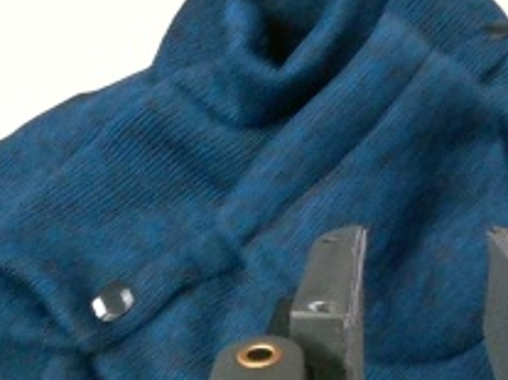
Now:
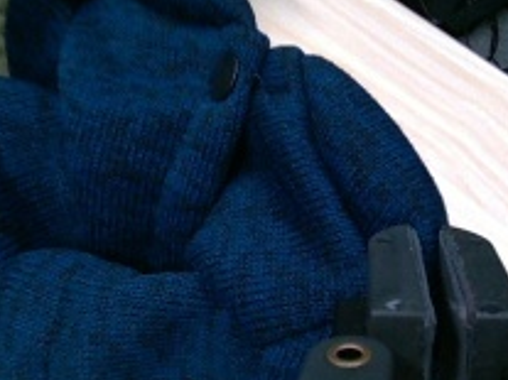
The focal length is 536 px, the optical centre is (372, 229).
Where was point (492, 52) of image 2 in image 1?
out of view
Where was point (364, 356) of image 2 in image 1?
on the gripper
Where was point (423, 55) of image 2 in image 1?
out of view
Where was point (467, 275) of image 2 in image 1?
on the gripper
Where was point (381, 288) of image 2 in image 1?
on the gripper
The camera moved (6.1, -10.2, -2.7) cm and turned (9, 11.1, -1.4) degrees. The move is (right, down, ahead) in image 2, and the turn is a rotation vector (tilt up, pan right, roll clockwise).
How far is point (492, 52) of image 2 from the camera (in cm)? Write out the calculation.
Same point in image 1: out of view, so can't triangulate
Depth ≈ 159.8 cm
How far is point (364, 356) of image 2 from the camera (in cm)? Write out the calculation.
Same point in image 1: it moves with the camera, so can't triangulate
Depth ≈ 7.0 cm
